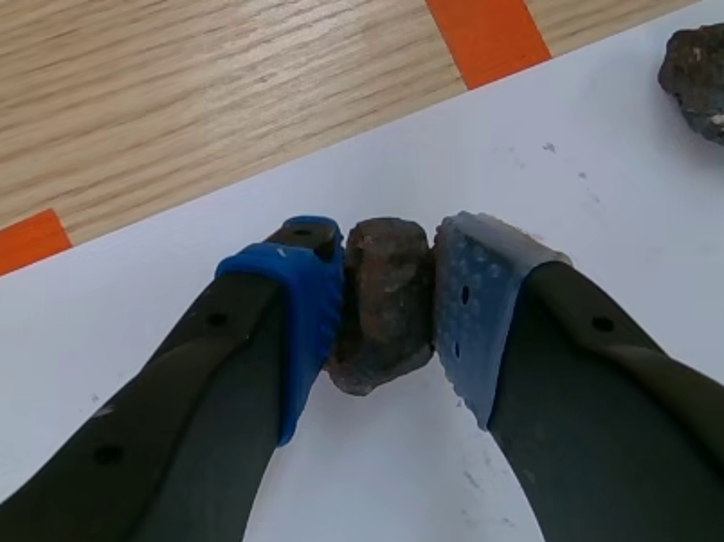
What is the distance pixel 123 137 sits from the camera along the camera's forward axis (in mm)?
127

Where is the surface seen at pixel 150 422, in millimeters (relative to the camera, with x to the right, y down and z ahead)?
(-25, 18, 83)

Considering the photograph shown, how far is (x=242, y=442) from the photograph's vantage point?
4.17 inches

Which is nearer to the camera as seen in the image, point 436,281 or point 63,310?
point 63,310

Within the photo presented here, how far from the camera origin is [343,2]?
13.9cm

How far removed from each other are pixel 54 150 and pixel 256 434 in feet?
0.206

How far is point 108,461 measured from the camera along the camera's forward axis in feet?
0.260

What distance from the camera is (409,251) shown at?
0.476 feet

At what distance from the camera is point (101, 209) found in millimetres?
125

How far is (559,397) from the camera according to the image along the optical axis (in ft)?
0.349

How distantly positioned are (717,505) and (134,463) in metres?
0.062

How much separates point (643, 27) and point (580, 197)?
0.041 metres

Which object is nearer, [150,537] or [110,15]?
[150,537]

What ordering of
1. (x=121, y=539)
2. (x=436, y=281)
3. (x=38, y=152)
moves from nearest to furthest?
(x=121, y=539) → (x=38, y=152) → (x=436, y=281)

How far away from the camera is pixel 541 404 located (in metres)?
0.112

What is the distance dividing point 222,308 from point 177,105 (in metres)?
0.044

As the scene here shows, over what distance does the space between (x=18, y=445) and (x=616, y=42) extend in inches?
5.47

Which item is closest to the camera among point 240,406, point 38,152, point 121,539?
point 121,539

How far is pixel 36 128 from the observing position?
0.125 m

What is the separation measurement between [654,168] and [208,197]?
0.090 metres

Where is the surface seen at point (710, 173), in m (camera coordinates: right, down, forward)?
(0.072, -0.020, 0.148)

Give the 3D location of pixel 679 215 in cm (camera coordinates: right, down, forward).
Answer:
(6.4, -1.1, 14.5)
